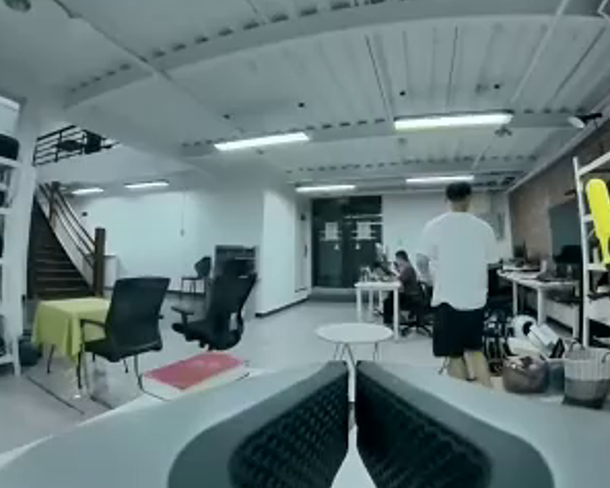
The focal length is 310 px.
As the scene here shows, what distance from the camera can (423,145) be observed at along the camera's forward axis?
14.884 ft

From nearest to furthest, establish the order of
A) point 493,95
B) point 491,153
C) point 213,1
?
1. point 213,1
2. point 493,95
3. point 491,153

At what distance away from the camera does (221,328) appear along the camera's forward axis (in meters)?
2.81

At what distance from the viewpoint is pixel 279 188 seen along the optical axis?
5.78 m

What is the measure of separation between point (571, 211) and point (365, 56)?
109.92 inches

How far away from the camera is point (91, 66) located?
8.497ft

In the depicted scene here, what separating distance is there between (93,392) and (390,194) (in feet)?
16.11

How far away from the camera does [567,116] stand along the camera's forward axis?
2929mm

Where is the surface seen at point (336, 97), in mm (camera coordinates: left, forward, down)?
(-338, 3287, -1666)

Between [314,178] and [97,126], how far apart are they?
354.5cm

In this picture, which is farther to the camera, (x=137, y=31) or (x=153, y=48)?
(x=153, y=48)

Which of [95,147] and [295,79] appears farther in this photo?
[95,147]

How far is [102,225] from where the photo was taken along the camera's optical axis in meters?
5.68

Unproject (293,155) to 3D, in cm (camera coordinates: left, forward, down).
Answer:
(21.5, 525.7, -152.9)

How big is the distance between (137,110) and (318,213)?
3428 mm

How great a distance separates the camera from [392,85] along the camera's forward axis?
2.93 meters

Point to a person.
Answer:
(460,272)

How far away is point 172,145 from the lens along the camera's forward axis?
15.348 ft
